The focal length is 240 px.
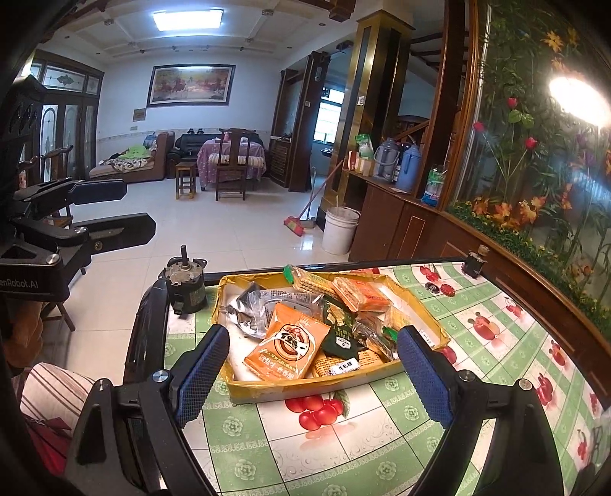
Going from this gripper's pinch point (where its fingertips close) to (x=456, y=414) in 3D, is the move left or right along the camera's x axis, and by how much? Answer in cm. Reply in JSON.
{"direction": "right", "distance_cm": 4.4}

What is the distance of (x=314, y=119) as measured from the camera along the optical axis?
335.2cm

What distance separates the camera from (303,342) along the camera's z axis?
0.820ft

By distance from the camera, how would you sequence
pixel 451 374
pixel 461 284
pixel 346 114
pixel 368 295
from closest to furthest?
pixel 451 374 → pixel 368 295 → pixel 461 284 → pixel 346 114

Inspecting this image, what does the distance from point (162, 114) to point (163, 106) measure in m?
0.196

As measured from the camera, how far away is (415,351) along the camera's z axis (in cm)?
9.0

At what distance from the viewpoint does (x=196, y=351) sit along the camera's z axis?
85 mm

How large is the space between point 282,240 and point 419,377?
7.246ft

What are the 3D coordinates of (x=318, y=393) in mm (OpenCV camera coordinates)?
(7, 145, 232)

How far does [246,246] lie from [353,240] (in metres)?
0.961

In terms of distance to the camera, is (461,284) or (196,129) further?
(196,129)

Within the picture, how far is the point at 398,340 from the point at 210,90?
5.519 metres

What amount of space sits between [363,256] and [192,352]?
1872mm

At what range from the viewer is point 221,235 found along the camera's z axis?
2.131 m

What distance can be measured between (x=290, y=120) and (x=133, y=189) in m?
3.318

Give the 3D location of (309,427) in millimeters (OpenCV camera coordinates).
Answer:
(-2, 168, 198)

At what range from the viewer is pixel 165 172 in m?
3.574

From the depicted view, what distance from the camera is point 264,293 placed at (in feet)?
0.972

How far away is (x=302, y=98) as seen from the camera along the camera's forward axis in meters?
3.136

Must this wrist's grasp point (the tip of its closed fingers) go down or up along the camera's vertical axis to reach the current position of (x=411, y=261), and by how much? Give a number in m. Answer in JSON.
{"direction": "up", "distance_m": 0.039}

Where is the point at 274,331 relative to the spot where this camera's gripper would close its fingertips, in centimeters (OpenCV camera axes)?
(-4.3, 3.9, 12.1)

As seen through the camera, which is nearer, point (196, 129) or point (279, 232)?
point (279, 232)

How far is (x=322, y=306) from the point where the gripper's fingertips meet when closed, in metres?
0.182

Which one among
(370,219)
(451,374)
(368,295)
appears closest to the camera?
(451,374)

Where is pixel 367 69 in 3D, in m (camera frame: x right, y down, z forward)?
(0.521, -1.811, 1.605)

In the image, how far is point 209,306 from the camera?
320mm

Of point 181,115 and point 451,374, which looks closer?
point 451,374
